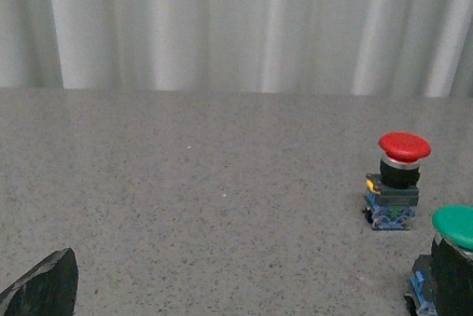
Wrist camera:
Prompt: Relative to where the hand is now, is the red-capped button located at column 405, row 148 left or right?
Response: right

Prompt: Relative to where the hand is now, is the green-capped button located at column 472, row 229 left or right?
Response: right

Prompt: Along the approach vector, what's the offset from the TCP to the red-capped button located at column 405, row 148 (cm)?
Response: 21.4

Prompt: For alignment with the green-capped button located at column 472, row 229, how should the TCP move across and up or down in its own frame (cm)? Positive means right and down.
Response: [14.0, 8.4]

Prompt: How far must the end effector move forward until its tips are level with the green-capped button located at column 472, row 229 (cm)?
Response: 11.3

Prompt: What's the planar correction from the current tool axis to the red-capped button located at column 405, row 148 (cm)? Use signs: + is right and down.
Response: [14.2, 8.5]

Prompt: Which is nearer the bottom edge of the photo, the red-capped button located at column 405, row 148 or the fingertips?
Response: the fingertips

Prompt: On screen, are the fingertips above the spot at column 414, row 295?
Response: yes

